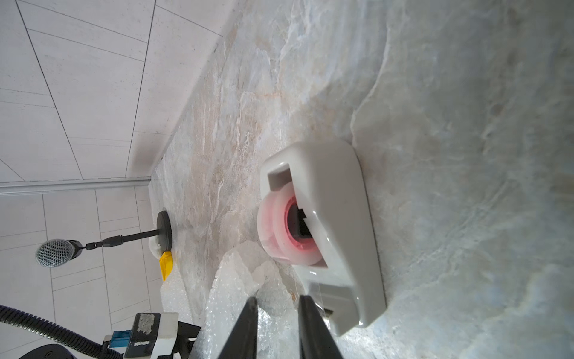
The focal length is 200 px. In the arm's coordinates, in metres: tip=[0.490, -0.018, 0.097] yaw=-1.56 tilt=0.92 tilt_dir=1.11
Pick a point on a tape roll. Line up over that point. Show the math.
Tape roll: at (290, 247)
Spot straight below the gripper: (338, 270)
Offset right in the image: about -0.017 m
Offset up in the image: about 0.014 m
Image right, in the arm's axes = (cos(yaw), sin(yaw)) = (cos(-1.56), sin(-1.56)) = (0.011, -1.000)
Image up, in the arm's axes = (-sin(yaw), cos(yaw)) = (1.000, 0.011)
Move = offset right * image right + offset up * image up = -0.017 * (0.011, -1.000) + 0.014 * (1.000, 0.011) = (0.014, 0.017) m
Target = tip + move = (0.490, -0.018) + (0.014, 0.017) = (0.504, -0.001) m
Length of the move = sqrt(0.014^2 + 0.017^2) = 0.022 m
Lined up before the move (within 0.02 m)? 0.022 >= 0.02, so no
